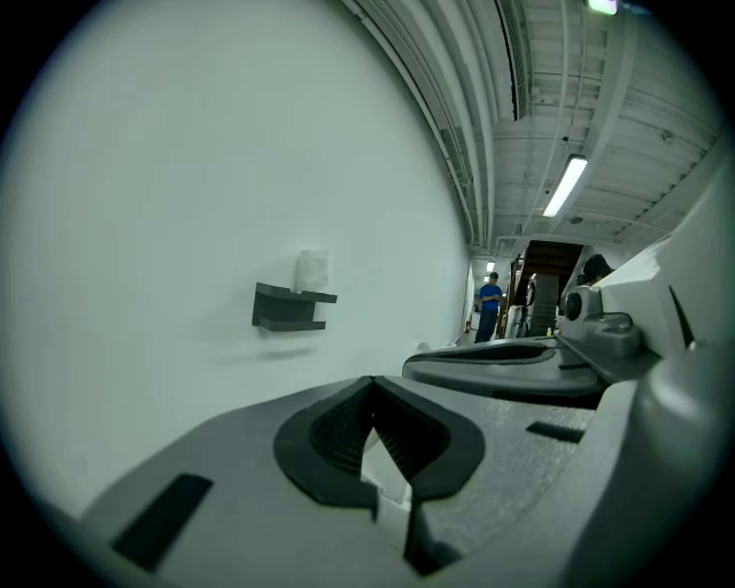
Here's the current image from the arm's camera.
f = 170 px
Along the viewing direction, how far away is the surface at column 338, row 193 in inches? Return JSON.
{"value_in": 20.2}
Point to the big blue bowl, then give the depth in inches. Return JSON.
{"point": null, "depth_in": null}
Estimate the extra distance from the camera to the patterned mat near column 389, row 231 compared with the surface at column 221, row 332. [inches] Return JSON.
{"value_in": null}
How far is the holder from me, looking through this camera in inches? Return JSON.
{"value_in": 16.8}
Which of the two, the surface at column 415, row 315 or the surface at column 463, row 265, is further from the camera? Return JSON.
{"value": "surface at column 463, row 265"}
